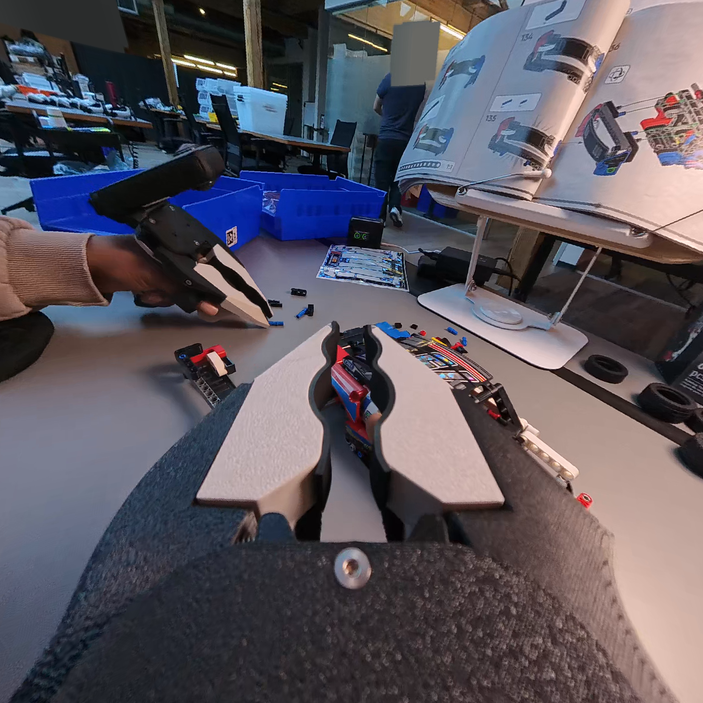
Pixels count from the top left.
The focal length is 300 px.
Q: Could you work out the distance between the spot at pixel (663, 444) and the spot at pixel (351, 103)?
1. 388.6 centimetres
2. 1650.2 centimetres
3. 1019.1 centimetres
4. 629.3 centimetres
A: 4
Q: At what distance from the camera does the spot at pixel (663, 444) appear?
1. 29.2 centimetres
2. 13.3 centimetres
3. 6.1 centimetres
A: 1
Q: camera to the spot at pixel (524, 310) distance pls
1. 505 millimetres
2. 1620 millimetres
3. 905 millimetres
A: 1
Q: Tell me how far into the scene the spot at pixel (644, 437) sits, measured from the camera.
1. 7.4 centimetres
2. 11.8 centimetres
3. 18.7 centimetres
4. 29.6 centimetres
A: 4
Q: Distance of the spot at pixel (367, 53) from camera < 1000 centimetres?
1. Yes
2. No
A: 1
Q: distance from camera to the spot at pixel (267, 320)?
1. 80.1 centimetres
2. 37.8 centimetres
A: 2
